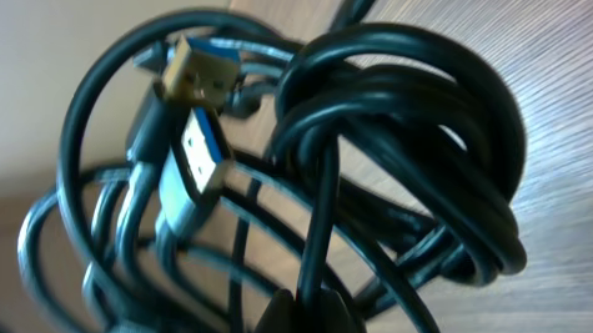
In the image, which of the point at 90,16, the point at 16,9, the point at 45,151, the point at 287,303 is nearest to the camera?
the point at 287,303

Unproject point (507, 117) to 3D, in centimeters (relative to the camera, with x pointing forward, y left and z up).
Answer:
(9.0, -4.8, 1.1)

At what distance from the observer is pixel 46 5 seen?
0.486 m

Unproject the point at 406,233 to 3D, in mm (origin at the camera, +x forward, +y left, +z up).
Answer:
(111, -31, -19)

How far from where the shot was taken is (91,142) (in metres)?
0.839

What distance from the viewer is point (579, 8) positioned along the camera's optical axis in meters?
0.184

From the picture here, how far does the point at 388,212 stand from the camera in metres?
0.112

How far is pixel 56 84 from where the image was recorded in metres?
0.628

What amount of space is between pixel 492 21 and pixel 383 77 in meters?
0.179

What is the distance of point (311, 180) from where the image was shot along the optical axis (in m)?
0.105

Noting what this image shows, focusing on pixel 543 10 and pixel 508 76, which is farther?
pixel 508 76

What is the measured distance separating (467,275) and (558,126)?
0.467 ft

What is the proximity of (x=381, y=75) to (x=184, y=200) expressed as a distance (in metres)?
0.072

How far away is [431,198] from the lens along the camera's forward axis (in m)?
0.091

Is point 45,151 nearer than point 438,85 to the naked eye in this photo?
No

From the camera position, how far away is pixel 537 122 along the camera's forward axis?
21.4 cm

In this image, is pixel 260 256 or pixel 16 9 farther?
pixel 260 256

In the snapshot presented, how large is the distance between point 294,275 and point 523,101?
0.427 meters

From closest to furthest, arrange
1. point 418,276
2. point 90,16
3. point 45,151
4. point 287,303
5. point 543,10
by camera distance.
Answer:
point 287,303 → point 418,276 → point 543,10 → point 90,16 → point 45,151

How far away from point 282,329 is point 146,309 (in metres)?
0.091

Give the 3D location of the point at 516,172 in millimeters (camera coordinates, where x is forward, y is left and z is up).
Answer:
(96, -53, -2)

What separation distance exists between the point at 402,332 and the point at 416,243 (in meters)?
0.296

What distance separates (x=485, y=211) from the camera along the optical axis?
0.091 metres
